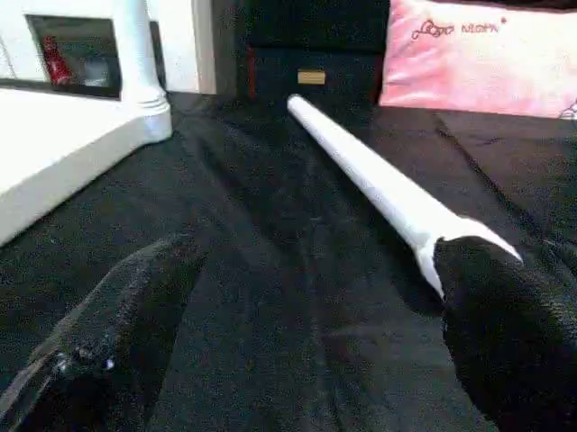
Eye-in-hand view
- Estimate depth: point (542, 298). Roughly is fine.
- 6 centimeters
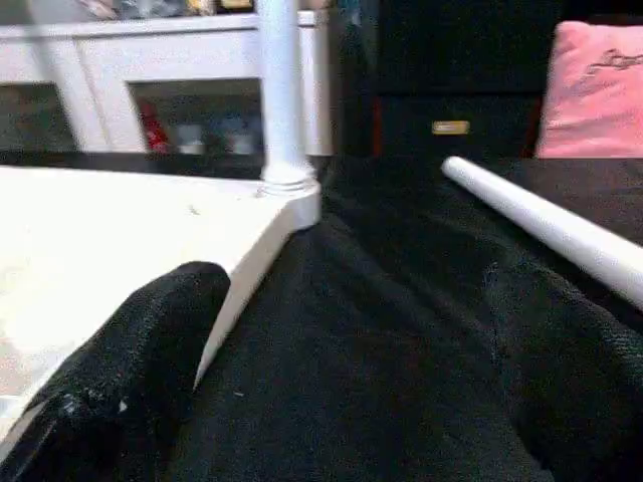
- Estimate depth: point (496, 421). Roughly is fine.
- 21 centimeters
